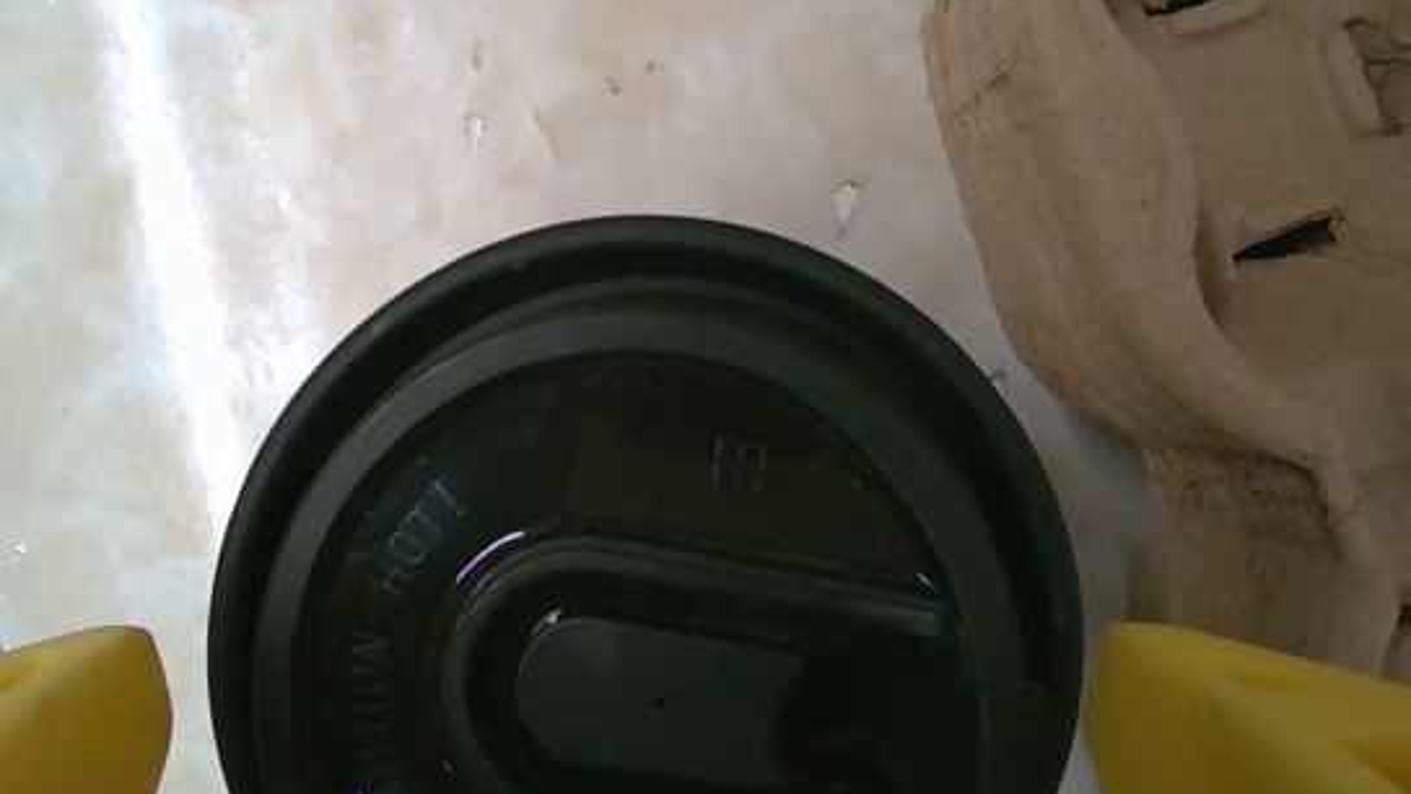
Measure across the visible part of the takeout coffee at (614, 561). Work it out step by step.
Physical size ~ 8.3 cm
Opposite edges: (221, 561), (1072, 561)
Apparent size = 1072 - 221 = 851 px
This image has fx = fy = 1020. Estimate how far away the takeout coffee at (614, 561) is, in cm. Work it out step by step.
Depth = focal length * physical size / apparent size = 1020 * 8.3 / 851 = 9.9 cm
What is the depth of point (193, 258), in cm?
21.3
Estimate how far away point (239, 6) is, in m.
0.217
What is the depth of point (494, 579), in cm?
9.3
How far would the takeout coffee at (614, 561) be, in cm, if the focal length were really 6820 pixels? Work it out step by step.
Depth = focal length * physical size / apparent size = 6820 * 8.3 / 851 = 66.5 cm
